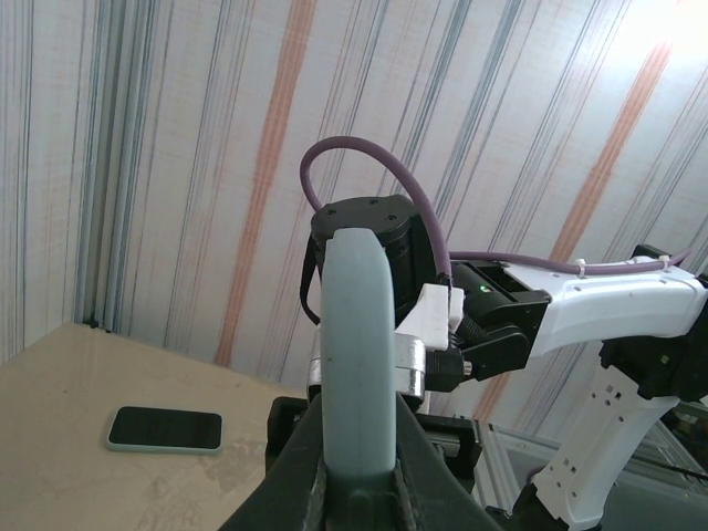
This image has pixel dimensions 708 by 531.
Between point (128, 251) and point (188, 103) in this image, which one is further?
point (128, 251)

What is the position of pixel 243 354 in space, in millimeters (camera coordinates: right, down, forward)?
(-208, 181, 848)

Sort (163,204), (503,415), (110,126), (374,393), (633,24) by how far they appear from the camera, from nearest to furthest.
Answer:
(374,393) < (633,24) < (110,126) < (163,204) < (503,415)

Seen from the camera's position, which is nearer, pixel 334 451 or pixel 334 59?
pixel 334 451

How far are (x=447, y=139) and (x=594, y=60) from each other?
242mm

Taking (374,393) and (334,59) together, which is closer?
(374,393)

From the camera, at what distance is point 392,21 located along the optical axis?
64.1 cm

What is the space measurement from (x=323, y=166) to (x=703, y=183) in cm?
61.6

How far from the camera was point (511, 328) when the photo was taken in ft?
0.907

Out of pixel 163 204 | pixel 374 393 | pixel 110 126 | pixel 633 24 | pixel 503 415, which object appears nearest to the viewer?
pixel 374 393

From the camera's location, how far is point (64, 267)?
717 mm

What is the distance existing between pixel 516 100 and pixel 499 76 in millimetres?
44

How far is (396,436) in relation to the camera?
7.2 centimetres

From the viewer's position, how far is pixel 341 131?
69.8cm

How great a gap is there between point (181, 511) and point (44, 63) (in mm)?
588

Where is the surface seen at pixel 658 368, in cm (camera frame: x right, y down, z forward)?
(28.0, 9.6, 38.7)

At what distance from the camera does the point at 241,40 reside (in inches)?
26.03

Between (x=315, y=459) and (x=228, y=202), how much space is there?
725mm

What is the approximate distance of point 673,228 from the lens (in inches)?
28.19

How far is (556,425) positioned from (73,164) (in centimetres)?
98.5

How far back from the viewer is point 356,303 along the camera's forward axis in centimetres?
6.5

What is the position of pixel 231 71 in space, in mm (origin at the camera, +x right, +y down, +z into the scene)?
(-186, -302, 677)

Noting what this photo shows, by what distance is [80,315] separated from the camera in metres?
0.790
